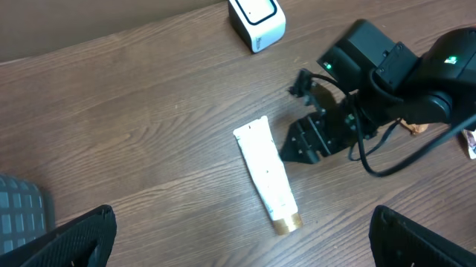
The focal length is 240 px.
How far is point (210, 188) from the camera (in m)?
0.47
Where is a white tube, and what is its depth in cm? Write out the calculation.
Location: (253, 136)
Endpoints: (249, 123), (293, 230)
Size in pixels = √((293 - 249)² + (230 - 123)²) = 116 px
True size ≈ 21.7 cm
Distance from the camera = focal length × true size / size in pixels = 240 × 21.7 / 116 = 44.9 cm
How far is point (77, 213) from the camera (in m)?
0.46
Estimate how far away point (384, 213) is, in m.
0.08
